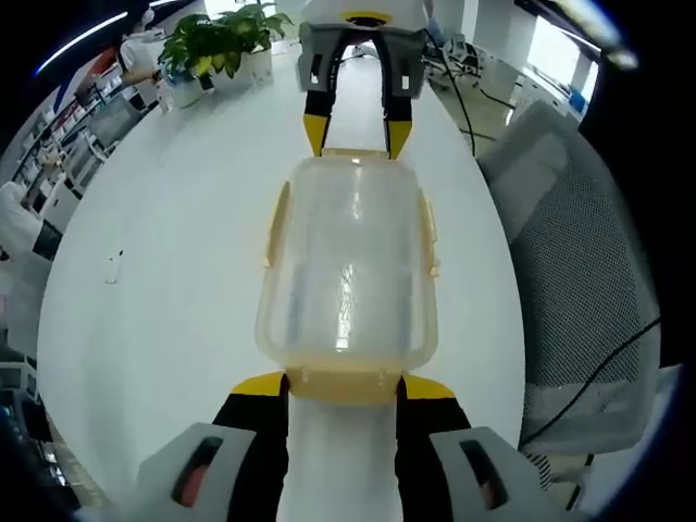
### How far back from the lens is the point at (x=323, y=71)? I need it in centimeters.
About 12.8 centimeters.

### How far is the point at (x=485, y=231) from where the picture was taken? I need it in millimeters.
255 millimeters or so.

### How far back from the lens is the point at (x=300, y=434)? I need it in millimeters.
Looks like 168 millimeters.

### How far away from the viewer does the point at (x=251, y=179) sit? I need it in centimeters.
29.6 centimeters, roughly.

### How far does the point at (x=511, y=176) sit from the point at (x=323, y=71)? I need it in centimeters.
30.9 centimeters

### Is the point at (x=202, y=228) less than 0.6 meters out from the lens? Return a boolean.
True

